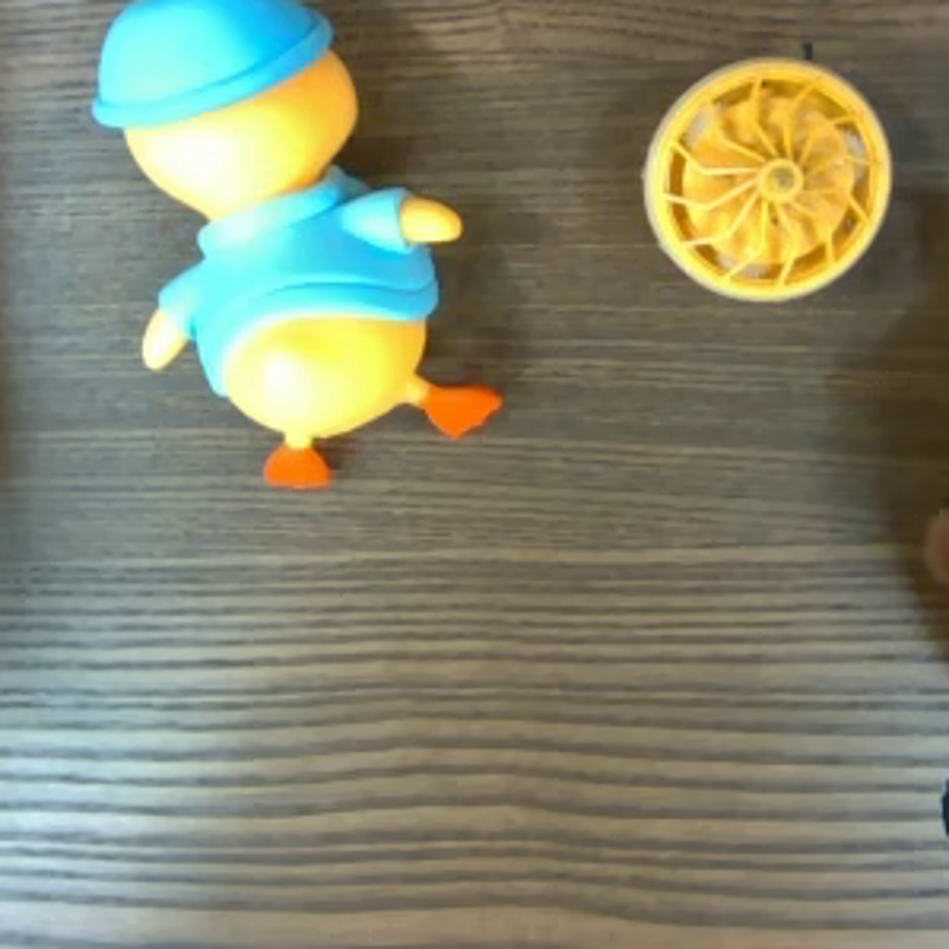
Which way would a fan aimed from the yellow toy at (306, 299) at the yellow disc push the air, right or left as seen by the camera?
right
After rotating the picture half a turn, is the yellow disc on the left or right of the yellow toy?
left
